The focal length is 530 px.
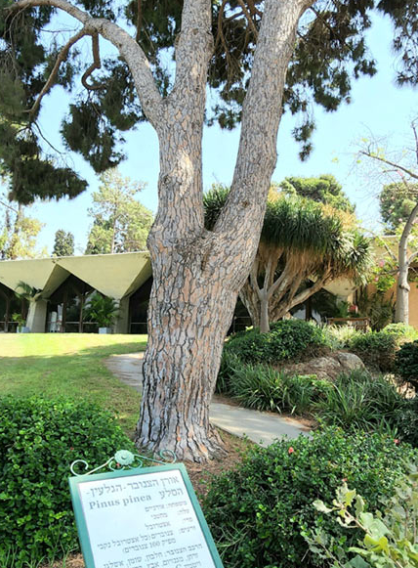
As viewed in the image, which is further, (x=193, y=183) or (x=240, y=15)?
(x=240, y=15)

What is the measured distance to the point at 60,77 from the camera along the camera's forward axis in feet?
26.2

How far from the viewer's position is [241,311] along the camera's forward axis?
747 inches

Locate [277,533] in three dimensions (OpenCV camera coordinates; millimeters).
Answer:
(337, 1189, 2641)

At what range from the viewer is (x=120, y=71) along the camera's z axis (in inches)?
325

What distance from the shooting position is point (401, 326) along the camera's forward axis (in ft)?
40.5

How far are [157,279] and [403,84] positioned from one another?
253 inches

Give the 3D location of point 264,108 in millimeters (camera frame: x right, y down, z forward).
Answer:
(519, -1651, 4777)

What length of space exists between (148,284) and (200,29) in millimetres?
16602

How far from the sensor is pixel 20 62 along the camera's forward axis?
23.5 ft

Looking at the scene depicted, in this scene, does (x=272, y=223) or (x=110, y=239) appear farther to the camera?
(x=110, y=239)

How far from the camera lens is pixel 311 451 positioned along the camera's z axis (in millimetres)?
3027

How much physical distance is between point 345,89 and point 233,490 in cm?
767

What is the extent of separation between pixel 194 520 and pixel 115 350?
38.1 feet

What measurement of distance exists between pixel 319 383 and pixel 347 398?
41.0 inches

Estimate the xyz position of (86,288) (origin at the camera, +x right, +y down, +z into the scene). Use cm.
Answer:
(-530, 14, 2323)

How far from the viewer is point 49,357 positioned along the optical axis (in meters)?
11.4

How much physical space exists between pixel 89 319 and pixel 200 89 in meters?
18.1

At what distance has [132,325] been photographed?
22.1m

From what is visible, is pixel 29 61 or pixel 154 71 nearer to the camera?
pixel 29 61

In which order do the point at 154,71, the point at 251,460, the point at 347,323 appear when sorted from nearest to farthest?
the point at 251,460
the point at 154,71
the point at 347,323

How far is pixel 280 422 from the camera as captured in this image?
667 cm

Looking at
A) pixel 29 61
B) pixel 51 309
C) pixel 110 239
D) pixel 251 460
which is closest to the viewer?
pixel 251 460
